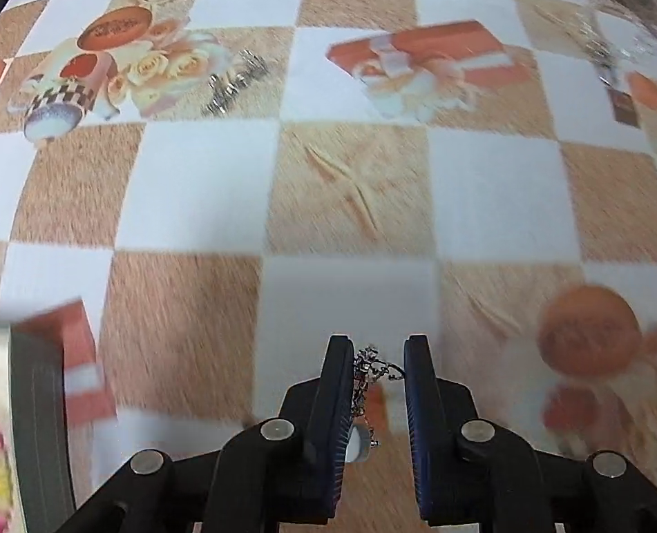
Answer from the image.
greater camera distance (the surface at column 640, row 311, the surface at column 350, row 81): surface at column 350, row 81
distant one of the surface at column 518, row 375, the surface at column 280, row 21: surface at column 280, row 21
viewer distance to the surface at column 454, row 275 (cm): 16
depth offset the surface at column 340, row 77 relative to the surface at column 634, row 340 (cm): 4
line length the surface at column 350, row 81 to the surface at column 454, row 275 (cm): 10
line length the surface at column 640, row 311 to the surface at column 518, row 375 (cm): 7
